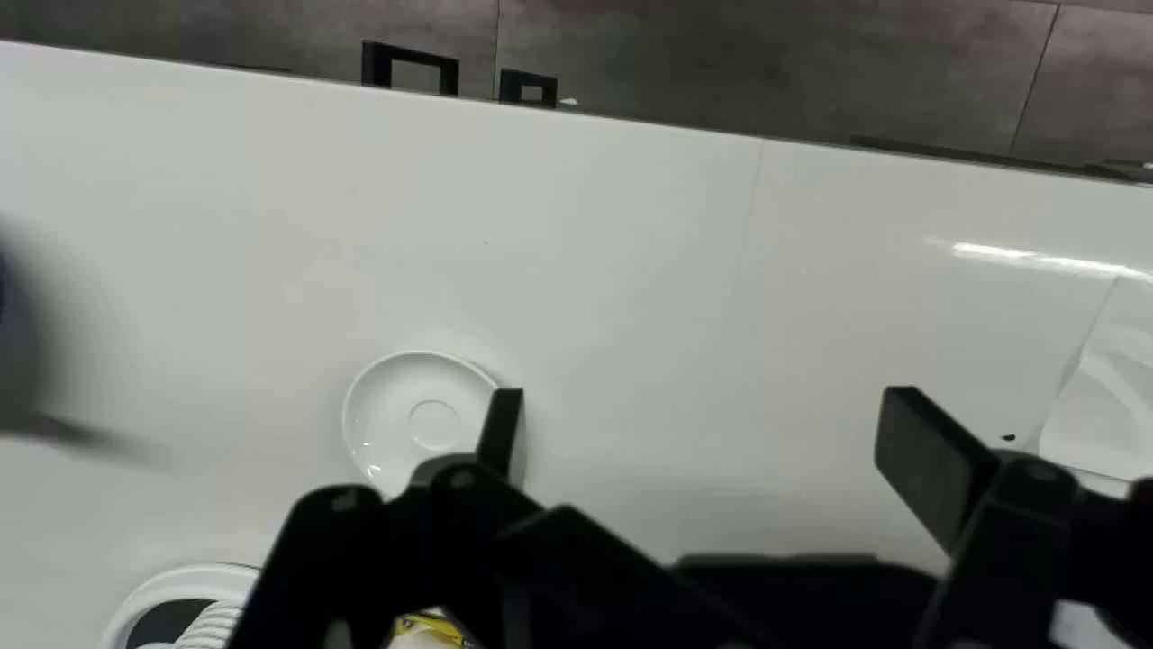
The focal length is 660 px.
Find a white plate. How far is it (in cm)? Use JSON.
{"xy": [418, 395], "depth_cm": 45.1}
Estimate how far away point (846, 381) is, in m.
0.413
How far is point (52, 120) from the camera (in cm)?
41.8
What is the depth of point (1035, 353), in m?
0.392
